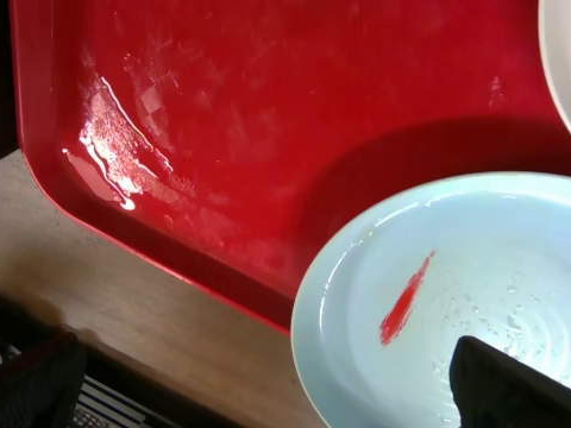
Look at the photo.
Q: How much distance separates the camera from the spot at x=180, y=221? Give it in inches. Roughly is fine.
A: Around 10 in.
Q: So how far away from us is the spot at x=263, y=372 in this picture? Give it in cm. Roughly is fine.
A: I'd estimate 28 cm.
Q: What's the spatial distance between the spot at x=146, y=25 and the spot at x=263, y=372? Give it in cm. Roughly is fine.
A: Close to 24 cm.
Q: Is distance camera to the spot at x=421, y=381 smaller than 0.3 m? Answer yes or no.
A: Yes
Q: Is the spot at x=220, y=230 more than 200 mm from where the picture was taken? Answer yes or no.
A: Yes
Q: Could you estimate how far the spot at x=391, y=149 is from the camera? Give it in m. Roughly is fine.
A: It's about 0.18 m away.
